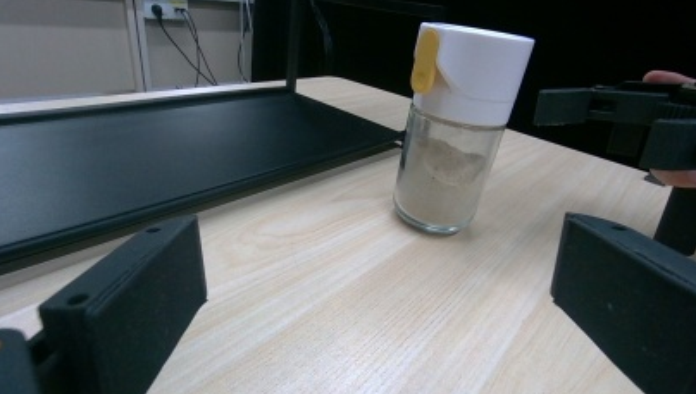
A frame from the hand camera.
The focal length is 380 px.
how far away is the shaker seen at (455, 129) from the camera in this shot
It's 22.2 cm away.

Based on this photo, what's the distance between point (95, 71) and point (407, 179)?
The distance is about 155.9 cm.

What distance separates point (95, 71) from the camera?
Somewhere near 138.2 cm.

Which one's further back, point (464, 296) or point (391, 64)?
Point (391, 64) lies farther out.

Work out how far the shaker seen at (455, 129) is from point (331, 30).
I'd say 141.1 cm.

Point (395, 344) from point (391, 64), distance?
I'd say 127.3 cm.

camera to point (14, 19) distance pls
Approximately 116.9 cm.

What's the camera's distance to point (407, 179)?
It's 25.5 cm away.

